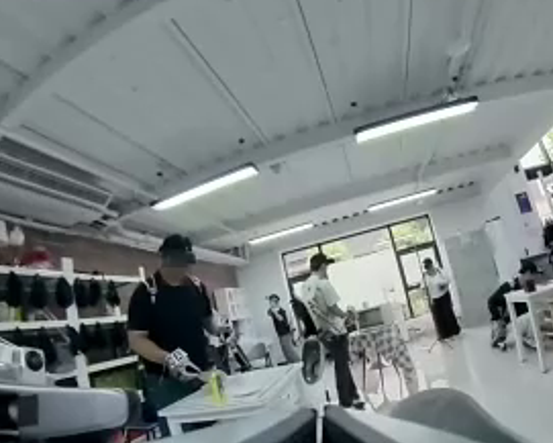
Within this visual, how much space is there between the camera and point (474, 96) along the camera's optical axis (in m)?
2.32

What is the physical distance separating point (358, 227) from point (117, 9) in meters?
3.99

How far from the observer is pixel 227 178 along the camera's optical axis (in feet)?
9.97

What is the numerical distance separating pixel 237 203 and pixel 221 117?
190.7cm

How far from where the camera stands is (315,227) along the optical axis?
15.624 ft

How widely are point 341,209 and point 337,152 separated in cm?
124.8

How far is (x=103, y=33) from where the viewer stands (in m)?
1.53

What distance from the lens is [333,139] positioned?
3.05m

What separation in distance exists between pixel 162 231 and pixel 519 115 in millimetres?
5364

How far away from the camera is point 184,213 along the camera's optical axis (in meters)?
4.48

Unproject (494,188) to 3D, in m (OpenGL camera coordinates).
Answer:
(3.626, 0.633, -4.381)

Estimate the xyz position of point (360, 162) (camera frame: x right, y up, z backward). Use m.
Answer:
(1.096, 0.806, -3.978)

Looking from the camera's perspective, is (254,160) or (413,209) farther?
(413,209)

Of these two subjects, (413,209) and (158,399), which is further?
(413,209)

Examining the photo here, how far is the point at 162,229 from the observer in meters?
4.72

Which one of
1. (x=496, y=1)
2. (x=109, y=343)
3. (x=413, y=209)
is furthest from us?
(x=413, y=209)

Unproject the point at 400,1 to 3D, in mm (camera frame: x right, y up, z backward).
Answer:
(772, 1508, -1748)

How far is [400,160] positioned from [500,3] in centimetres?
254.3

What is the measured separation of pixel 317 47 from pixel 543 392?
3180 millimetres

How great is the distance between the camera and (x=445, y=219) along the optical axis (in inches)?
174.51

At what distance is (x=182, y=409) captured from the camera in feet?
4.52

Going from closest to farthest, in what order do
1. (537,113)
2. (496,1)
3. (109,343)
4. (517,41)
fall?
(496,1), (517,41), (109,343), (537,113)

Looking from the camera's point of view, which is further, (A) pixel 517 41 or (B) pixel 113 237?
(B) pixel 113 237
